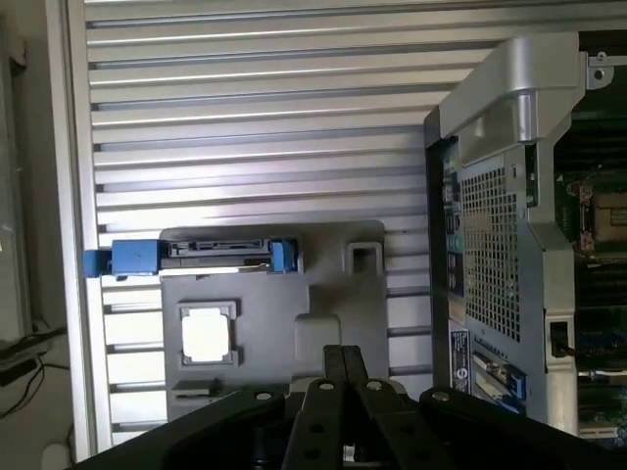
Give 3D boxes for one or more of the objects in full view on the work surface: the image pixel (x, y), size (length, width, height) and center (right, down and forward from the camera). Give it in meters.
silver computer case: [499, 130]; [0.212, 0.052, 0.166]; [0.122, -0.001, 0.290] m

